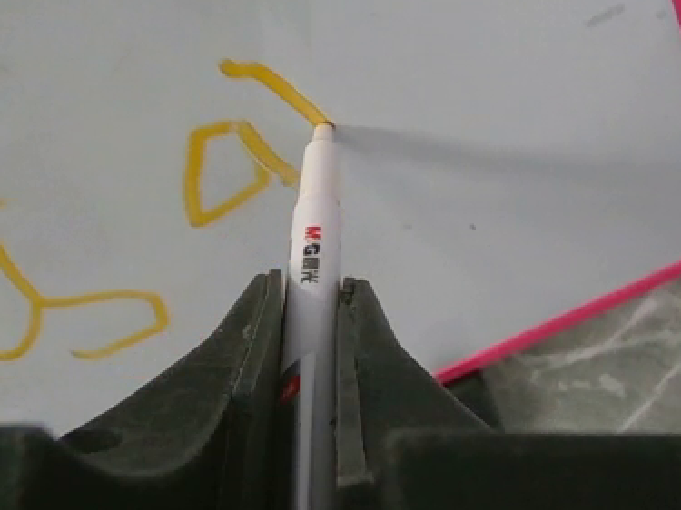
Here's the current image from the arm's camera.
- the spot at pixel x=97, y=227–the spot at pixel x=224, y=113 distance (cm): 5.2
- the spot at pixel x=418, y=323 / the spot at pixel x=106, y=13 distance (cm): 13.8
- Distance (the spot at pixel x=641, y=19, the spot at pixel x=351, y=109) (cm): 6.9
